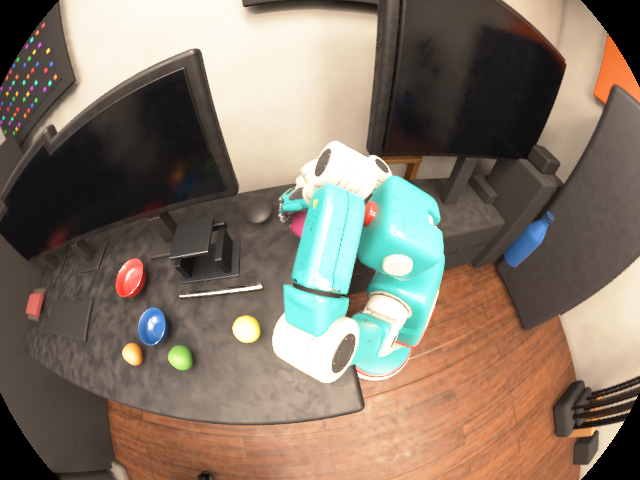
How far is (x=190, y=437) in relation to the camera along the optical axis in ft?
2.251

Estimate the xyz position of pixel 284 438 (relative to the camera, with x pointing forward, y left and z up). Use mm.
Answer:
(756, 184, -1027)

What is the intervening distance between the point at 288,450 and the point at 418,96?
1.614 m

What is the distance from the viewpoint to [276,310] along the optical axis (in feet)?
1.508

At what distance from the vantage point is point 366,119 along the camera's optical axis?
3.295 feet

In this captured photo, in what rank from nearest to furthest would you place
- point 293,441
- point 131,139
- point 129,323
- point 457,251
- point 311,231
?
point 311,231, point 131,139, point 129,323, point 293,441, point 457,251

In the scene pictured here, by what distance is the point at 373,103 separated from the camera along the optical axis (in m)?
0.576

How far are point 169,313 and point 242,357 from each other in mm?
242

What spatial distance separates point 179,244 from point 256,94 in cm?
77.8

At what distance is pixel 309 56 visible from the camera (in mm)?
695

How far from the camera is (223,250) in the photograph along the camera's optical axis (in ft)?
1.561

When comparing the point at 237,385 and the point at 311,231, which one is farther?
the point at 237,385

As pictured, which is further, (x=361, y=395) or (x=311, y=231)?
(x=361, y=395)

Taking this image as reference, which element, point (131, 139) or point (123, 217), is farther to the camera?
point (123, 217)

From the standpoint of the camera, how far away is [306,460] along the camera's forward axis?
67.6 centimetres

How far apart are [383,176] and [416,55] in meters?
0.391

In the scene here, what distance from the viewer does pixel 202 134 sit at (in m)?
0.339

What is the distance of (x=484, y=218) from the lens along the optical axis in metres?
0.976

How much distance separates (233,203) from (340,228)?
0.569 meters

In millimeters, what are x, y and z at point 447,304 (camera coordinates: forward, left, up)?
(1176, -829, -419)

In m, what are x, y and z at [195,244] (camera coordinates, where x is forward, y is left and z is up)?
(0.426, 0.281, -0.010)

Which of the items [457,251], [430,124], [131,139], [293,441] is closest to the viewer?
[131,139]

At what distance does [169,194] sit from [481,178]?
159.2cm
